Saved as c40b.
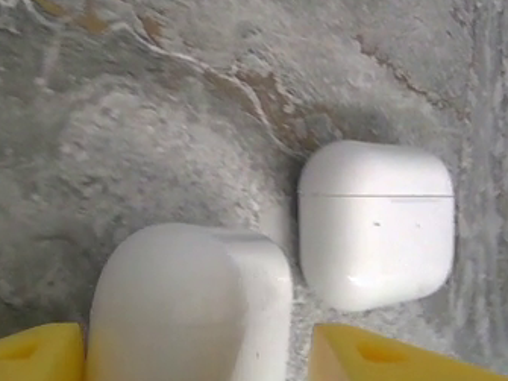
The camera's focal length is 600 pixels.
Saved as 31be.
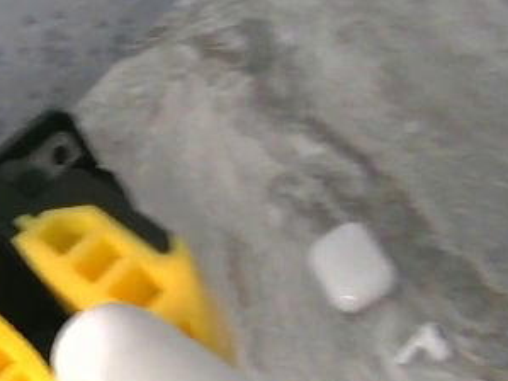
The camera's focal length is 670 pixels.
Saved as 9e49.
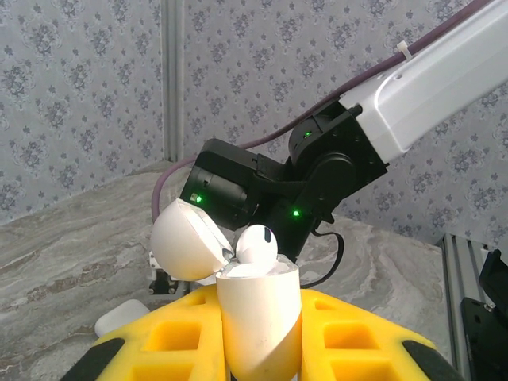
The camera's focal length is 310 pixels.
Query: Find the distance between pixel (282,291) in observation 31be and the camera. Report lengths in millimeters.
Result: 470
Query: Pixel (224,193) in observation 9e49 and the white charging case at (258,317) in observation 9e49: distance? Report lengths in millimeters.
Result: 195
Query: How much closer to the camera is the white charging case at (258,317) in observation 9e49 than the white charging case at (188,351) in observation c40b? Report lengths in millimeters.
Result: 27
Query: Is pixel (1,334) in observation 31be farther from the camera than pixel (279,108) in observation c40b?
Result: nope
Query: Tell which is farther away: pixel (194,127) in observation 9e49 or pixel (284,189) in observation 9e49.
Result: pixel (194,127) in observation 9e49
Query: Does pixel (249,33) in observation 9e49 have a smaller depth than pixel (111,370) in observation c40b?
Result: nope
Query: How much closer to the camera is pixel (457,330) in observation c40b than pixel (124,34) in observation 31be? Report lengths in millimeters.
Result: 576
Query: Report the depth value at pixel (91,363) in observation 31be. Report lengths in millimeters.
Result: 106
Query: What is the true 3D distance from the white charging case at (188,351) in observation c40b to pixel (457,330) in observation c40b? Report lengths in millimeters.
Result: 159
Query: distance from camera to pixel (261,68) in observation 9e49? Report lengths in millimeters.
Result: 728
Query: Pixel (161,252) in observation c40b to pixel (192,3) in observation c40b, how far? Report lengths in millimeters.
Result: 67
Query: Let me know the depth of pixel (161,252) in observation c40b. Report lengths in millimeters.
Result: 102
